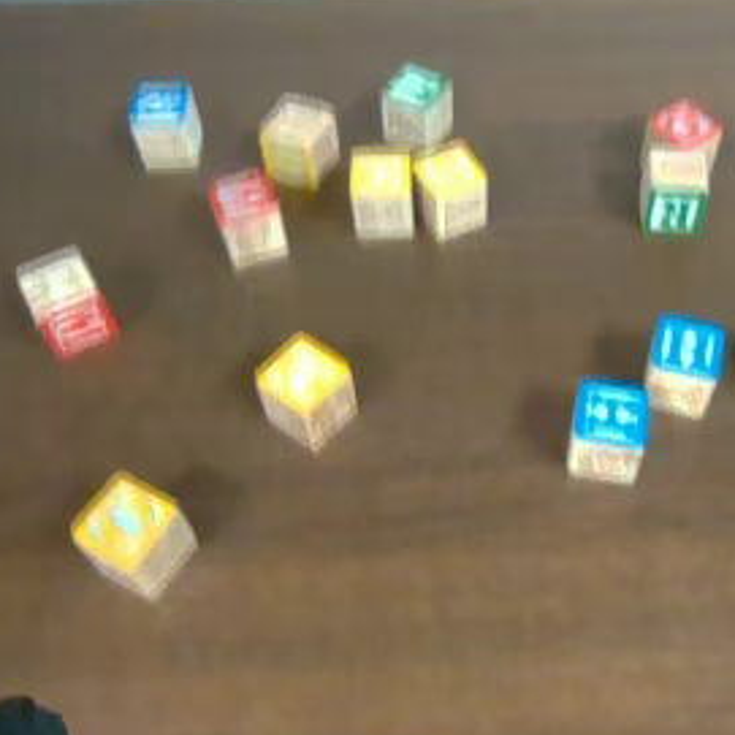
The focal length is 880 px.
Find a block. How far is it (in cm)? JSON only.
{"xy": [131, 527], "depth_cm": 34.1}
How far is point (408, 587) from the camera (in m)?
0.36
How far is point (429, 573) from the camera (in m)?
0.37
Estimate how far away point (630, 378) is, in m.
0.42
